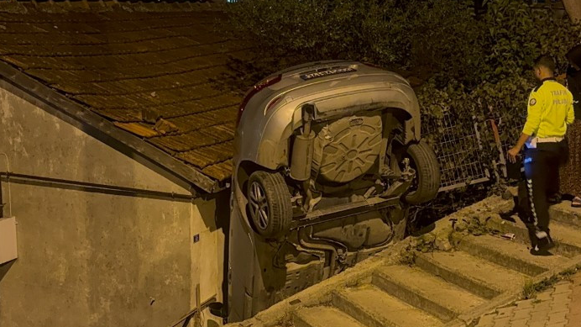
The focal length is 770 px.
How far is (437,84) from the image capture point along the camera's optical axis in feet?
37.4

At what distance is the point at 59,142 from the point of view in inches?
377

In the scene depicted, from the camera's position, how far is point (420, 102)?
401 inches

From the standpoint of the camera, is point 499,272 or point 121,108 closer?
point 499,272

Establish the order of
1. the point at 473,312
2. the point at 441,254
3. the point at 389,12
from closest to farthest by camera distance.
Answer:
the point at 473,312 < the point at 441,254 < the point at 389,12

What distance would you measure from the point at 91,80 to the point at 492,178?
5.45 meters

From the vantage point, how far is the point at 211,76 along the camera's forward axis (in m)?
12.4

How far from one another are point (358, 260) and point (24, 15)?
258 inches

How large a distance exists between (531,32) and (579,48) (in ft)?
6.96

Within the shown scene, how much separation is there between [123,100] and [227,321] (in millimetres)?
3189

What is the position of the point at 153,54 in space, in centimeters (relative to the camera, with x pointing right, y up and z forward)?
(-219, 174, 1241)

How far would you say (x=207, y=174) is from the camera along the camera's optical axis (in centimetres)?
886

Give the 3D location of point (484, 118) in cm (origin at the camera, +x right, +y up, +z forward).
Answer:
(256, 59, 1026)

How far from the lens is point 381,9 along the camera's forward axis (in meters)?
11.9

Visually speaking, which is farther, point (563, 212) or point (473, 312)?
point (563, 212)

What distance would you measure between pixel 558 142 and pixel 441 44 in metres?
3.88

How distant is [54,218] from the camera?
9.89 m

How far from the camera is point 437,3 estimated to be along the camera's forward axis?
11946 millimetres

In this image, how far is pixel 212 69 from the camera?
1276 centimetres

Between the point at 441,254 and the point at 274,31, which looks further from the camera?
the point at 274,31

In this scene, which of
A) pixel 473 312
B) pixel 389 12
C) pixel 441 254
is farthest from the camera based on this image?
pixel 389 12

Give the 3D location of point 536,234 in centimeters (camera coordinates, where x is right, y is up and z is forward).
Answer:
(260, -74, 814)

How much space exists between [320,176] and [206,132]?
2559mm
